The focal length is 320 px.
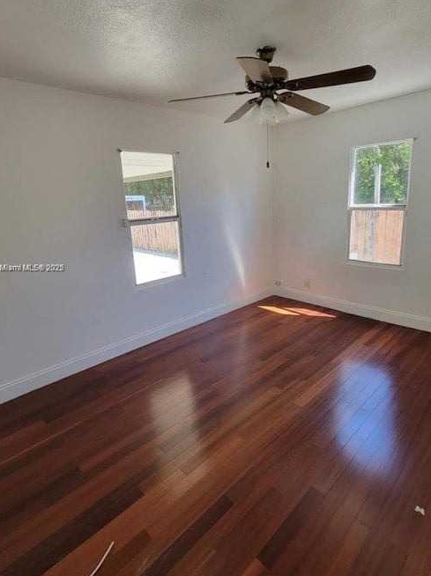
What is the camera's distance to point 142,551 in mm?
1569

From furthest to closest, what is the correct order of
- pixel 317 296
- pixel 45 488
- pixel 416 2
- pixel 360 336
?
pixel 317 296, pixel 360 336, pixel 45 488, pixel 416 2

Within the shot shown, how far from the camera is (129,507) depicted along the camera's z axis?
5.85ft

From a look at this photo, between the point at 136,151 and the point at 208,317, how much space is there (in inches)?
85.9

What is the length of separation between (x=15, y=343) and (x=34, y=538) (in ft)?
5.10

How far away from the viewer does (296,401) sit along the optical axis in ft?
8.24

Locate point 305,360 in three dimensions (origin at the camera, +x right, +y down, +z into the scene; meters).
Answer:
(0.88, 0.70, 3.08)

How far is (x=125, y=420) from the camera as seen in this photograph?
2467mm

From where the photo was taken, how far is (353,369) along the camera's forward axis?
9.46 ft

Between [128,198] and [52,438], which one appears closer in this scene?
[52,438]

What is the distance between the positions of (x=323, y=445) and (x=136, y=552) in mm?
1193

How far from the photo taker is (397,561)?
1.43 metres

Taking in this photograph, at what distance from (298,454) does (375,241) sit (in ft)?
9.09

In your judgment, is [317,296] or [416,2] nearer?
[416,2]

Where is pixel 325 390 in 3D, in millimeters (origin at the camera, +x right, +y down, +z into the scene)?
(917, 837, 2617)

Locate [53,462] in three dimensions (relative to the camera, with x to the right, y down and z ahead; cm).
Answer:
(-102, 110, 214)

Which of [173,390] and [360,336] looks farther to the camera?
[360,336]

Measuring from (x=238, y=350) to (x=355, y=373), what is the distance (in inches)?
45.9

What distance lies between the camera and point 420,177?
3197mm

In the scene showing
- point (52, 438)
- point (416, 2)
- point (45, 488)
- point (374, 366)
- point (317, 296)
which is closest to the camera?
point (416, 2)

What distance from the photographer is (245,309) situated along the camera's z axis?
4540 mm

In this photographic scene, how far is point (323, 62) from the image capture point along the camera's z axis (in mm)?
2279

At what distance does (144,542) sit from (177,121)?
11.8 ft
